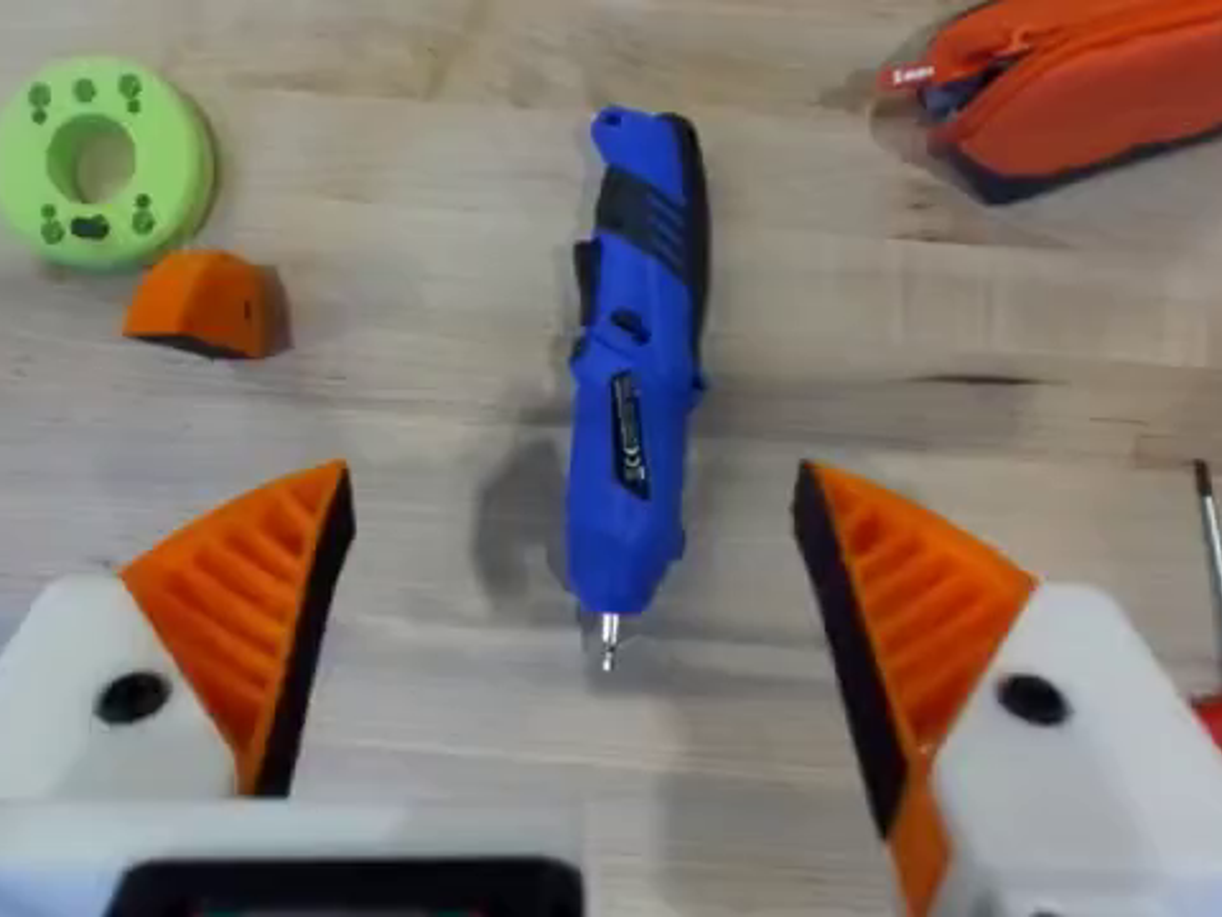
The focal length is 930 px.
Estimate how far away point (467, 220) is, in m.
0.404
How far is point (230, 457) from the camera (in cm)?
40.6
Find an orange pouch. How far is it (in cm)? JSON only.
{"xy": [1065, 85], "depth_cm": 32.2}
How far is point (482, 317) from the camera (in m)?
0.404
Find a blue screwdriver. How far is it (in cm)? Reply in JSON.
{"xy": [642, 258], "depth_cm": 36.5}
